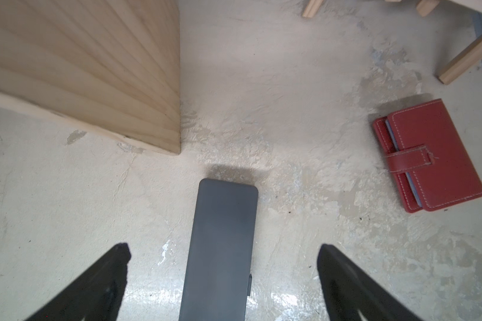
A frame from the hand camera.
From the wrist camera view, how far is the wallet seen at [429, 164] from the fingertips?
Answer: 258 millimeters.
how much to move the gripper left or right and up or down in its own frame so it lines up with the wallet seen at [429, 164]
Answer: Right by 224 millimeters, then down by 29 millimeters.
